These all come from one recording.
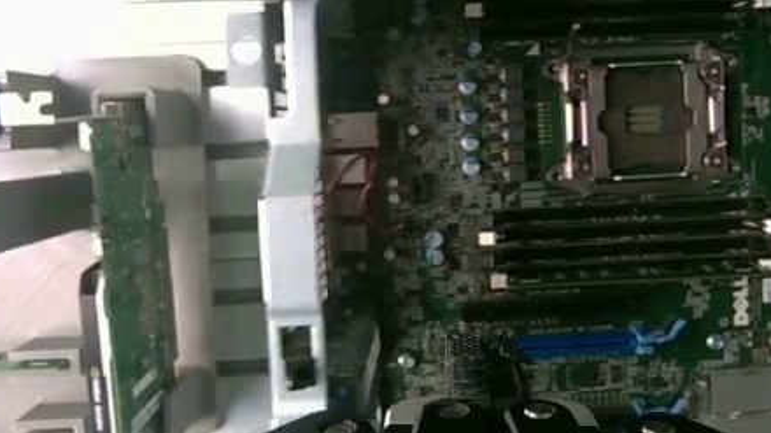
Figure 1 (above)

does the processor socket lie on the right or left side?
Right
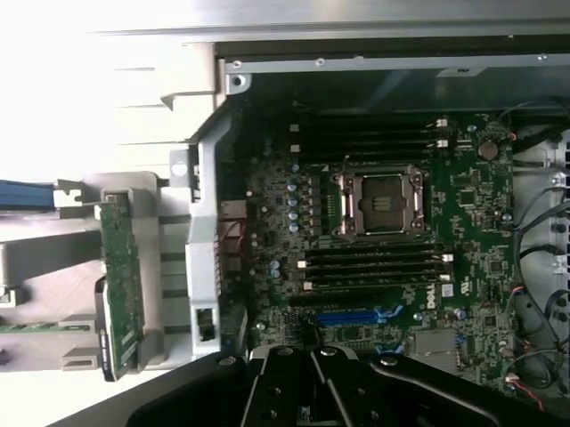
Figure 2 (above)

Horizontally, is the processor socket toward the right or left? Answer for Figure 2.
Right
